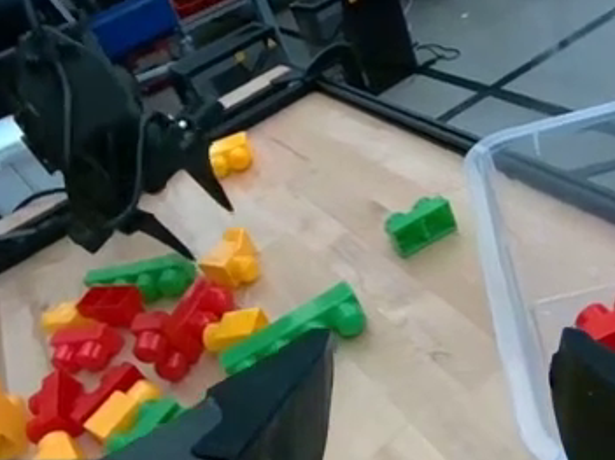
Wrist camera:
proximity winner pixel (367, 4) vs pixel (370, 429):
pixel (370, 429)
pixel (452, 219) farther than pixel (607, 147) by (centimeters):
17.4
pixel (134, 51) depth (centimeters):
372.4
